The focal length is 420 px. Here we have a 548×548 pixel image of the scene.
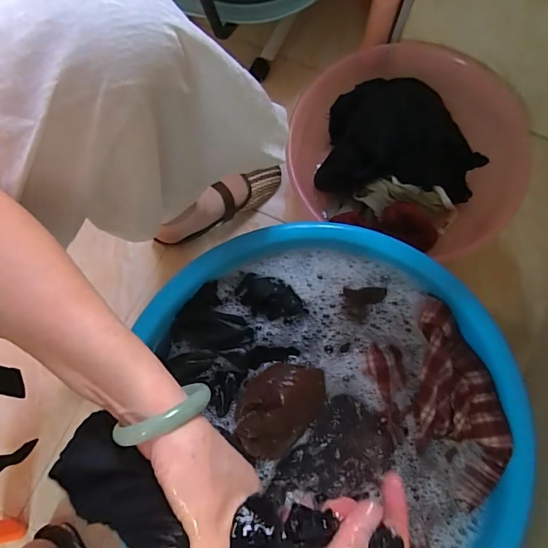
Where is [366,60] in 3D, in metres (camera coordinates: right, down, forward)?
(0.143, -0.330, 0.645)

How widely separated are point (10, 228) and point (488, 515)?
0.564 meters

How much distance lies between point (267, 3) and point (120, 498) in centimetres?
66.8

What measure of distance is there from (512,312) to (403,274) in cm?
28.2

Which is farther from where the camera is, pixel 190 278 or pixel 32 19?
pixel 190 278

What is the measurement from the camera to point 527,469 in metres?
0.480

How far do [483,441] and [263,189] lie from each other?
484mm

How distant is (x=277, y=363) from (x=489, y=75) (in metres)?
0.571

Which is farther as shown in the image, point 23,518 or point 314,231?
point 23,518

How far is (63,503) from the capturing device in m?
0.649

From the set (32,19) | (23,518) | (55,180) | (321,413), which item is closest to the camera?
(32,19)

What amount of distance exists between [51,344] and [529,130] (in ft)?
2.663

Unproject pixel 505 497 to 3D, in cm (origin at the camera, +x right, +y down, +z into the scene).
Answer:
(26.8, 25.9, 48.4)

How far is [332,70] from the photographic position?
2.119ft

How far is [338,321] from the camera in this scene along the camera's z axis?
0.549 m

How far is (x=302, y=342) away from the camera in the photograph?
0.544m

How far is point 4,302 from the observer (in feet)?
0.806

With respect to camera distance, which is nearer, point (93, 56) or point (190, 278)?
point (93, 56)

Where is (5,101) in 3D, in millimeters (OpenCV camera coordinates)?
(-162, -104, 252)

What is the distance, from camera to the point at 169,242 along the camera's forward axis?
684mm

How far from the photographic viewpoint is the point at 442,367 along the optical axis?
0.485 m

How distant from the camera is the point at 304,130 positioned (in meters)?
0.720

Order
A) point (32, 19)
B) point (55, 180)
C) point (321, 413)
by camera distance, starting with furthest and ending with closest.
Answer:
point (321, 413) > point (55, 180) > point (32, 19)
